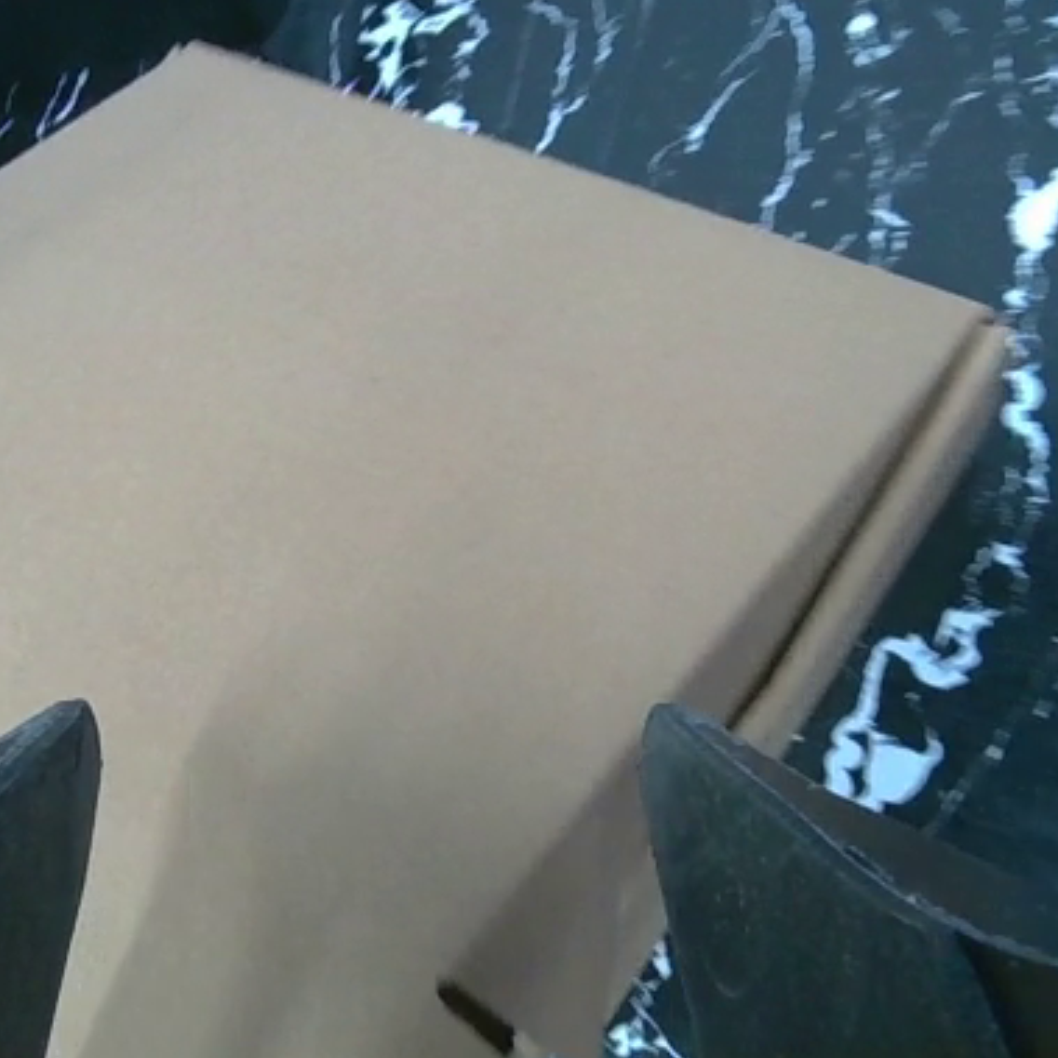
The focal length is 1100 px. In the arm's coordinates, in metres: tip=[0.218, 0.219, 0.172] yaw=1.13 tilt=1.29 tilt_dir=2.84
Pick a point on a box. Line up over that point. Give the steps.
Box: at (328, 436)
Going straight down, the gripper lands at: (424, 761)
Offset right in the image ≈ -0.022 m
Offset up in the image ≈ 0.067 m
Image right, in the arm's axes = (cos(yaw), sin(yaw)) = (cos(1.13), sin(1.13)) = (0.427, 0.904)
Image up, in the arm's axes = (-sin(yaw), cos(yaw)) = (-0.904, 0.427)
Move = offset right × image right + offset up × image up = -0.022 × (0.427, 0.904) + 0.067 × (-0.904, 0.427) = (-0.070, 0.009) m
New position = tip + move = (0.218, 0.219) + (-0.070, 0.009) = (0.148, 0.228) m
Length of the move = √((-0.070)² + 0.009²) = 0.071 m
Lined up before moving (within 0.02 m)? 0.071 ≥ 0.02, so no
